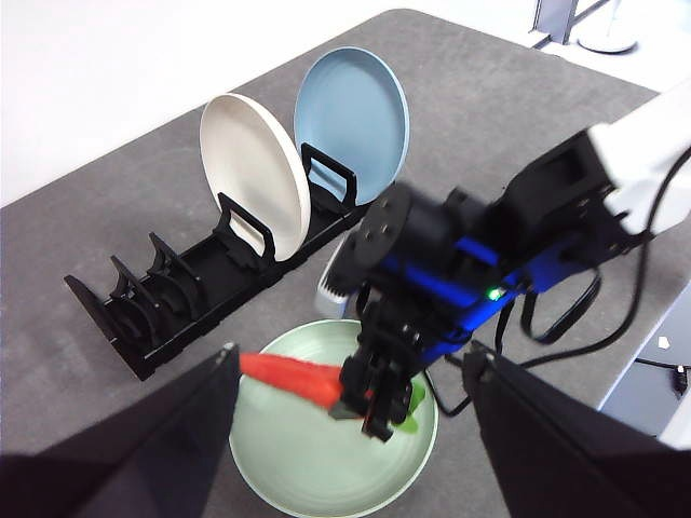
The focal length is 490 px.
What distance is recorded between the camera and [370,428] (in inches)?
12.95

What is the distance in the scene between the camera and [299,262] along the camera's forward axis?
630 mm

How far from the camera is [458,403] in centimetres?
49.6

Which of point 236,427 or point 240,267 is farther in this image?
point 240,267

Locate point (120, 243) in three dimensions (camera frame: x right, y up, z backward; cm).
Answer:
(-32.3, 2.3, -68.3)

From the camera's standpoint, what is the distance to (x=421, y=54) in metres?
0.976

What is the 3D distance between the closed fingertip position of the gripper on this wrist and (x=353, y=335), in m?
0.416

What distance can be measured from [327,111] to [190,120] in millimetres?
336

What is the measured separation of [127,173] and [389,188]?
0.621 meters

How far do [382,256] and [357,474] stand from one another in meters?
0.260

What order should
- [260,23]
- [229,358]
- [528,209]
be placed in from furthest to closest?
1. [260,23]
2. [528,209]
3. [229,358]

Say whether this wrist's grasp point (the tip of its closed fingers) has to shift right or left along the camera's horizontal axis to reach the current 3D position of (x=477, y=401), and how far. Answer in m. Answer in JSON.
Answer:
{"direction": "right", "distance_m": 0.031}

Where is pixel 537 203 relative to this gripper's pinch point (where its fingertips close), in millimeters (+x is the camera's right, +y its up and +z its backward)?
(105, 59, -148)

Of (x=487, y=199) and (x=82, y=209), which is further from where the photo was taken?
(x=82, y=209)

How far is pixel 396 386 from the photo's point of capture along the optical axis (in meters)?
0.340

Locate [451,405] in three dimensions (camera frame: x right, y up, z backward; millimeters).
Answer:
(99, -147, -495)

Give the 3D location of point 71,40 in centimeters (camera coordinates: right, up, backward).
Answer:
(-40.1, 31.3, -70.1)

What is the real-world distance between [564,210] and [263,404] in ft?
1.170

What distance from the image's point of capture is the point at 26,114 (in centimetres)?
70.9

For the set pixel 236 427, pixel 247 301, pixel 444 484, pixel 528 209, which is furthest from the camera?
pixel 247 301

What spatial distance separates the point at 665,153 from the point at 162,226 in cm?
61.7

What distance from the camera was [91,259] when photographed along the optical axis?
665mm

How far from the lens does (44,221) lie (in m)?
0.723

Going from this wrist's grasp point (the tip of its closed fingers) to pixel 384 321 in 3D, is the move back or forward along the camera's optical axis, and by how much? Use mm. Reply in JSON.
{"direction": "forward", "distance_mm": 201}

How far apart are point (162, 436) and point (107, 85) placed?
2.723ft

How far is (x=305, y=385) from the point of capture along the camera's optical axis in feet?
1.208

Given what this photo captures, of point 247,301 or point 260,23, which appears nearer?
point 247,301
